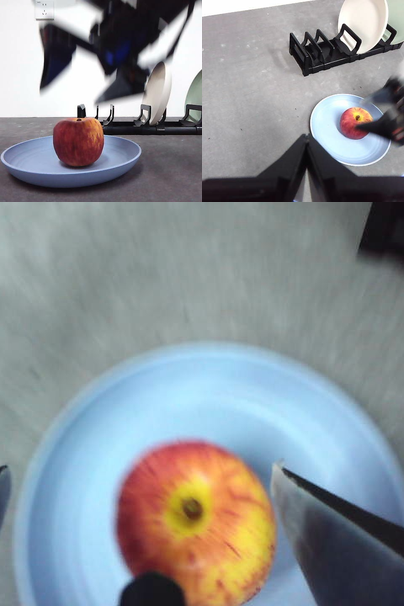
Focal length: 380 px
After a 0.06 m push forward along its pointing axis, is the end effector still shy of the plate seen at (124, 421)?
yes
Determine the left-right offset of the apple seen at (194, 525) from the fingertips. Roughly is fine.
right 0.02 m
